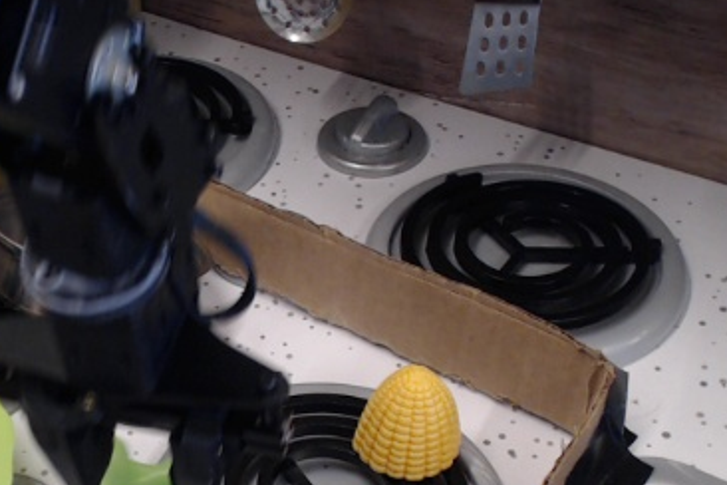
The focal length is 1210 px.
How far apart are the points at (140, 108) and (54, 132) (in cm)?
2.1
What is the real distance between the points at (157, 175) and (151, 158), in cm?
0.5
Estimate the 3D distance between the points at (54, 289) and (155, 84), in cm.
6.3
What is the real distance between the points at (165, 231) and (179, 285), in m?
0.050
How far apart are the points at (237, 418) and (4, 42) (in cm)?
15.3
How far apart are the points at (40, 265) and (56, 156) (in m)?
0.035
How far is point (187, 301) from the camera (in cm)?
36.5
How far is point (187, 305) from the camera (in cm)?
36.4
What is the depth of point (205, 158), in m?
0.312
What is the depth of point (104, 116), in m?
0.259
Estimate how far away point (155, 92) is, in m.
0.276
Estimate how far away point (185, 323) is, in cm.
36.0
